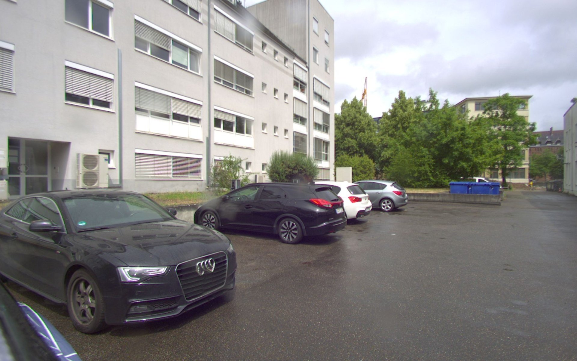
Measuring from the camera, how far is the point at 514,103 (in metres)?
47.2

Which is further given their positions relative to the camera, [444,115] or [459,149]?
[444,115]

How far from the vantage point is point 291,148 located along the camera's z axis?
27.0m

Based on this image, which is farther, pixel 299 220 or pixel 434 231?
pixel 434 231

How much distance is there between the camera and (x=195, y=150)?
17188 mm

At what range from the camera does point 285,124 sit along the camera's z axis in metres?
26.1

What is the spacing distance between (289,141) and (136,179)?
1492 centimetres

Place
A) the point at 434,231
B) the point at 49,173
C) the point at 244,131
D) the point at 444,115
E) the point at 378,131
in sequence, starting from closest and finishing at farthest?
the point at 434,231, the point at 49,173, the point at 244,131, the point at 444,115, the point at 378,131

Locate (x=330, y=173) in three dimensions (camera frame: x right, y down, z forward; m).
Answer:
(5.41, -0.69, 35.00)

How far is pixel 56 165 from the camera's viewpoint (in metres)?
12.3

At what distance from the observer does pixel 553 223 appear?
1029cm

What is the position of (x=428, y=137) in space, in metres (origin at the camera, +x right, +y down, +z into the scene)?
(12.60, -3.59, 26.24)

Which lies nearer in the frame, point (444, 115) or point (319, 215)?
point (319, 215)

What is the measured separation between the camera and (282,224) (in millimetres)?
7341

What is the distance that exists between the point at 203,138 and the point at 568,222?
16.9 m

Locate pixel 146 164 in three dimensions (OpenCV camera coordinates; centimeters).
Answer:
(-669, -71, 1458)

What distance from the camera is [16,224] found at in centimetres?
401

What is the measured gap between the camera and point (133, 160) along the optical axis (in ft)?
45.7

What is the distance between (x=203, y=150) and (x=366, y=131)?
3110cm

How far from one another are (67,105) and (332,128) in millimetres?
28046

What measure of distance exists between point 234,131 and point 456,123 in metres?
18.4

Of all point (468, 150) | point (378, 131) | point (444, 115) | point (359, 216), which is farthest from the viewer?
point (378, 131)

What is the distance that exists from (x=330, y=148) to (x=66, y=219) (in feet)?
107
